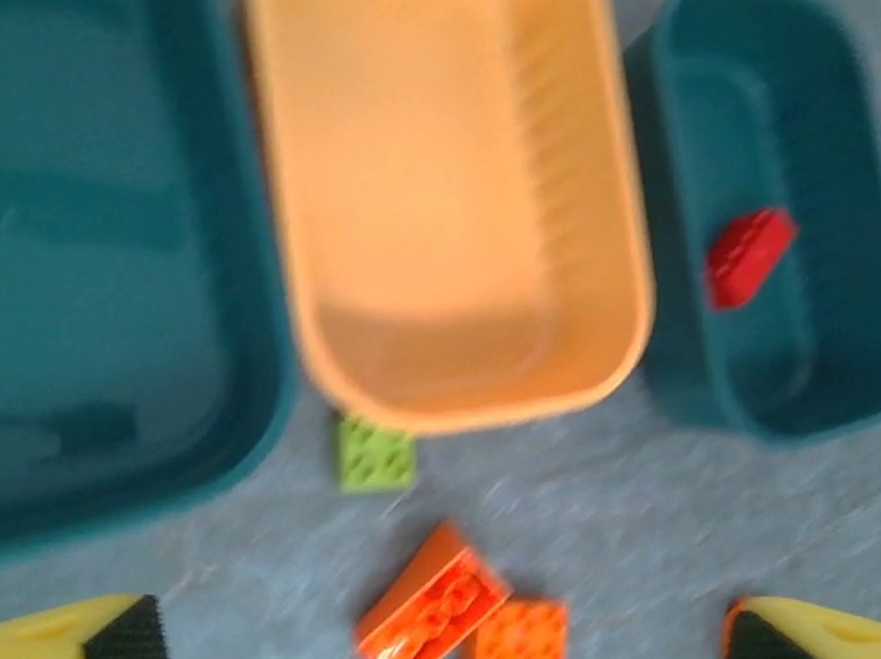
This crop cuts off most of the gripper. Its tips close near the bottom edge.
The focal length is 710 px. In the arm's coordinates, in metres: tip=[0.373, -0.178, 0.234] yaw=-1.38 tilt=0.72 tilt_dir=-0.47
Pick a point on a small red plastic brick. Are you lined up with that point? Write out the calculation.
Small red plastic brick: at (749, 250)
Spot straight below the gripper: (198, 501)
Gap right in the picture ≈ 0.289 m
Gap up in the picture ≈ 0.129 m
Picture right, in the arm's axes = (cos(yaw), sin(yaw)) = (cos(-1.38), sin(-1.38)) = (0.190, -0.982)
Picture up, in the arm's axes = (-sin(yaw), cos(yaw)) = (0.982, 0.190)
Move = gap right × picture right + gap up × picture up = 0.289 × (0.190, -0.982) + 0.129 × (0.982, 0.190) = (0.182, -0.259) m
Goal = tip + move = (0.373, -0.178) + (0.182, -0.259) = (0.555, -0.437) m
Distance to move = √(0.182² + (-0.259)²) = 0.317 m
Lined up (within 0.02 m)? 0.317 ≥ 0.02, so no
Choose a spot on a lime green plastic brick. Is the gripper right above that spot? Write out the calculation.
Lime green plastic brick: at (376, 456)
Spot straight below the gripper: (198, 501)
Gap right in the picture ≈ 0.072 m
Gap up in the picture ≈ 0.018 m
Picture right, in the arm's axes = (cos(yaw), sin(yaw)) = (cos(-1.38), sin(-1.38)) = (0.190, -0.982)
Picture up, in the arm's axes = (-sin(yaw), cos(yaw)) = (0.982, 0.190)
Move = gap right × picture right + gap up × picture up = 0.072 × (0.190, -0.982) + 0.018 × (0.982, 0.190) = (0.031, -0.067) m
Goal = tip + move = (0.373, -0.178) + (0.031, -0.067) = (0.404, -0.245) m
Distance to move = √(0.031² + (-0.067)²) = 0.074 m
Lined up (within 0.02 m)? 0.074 ≥ 0.02, so no
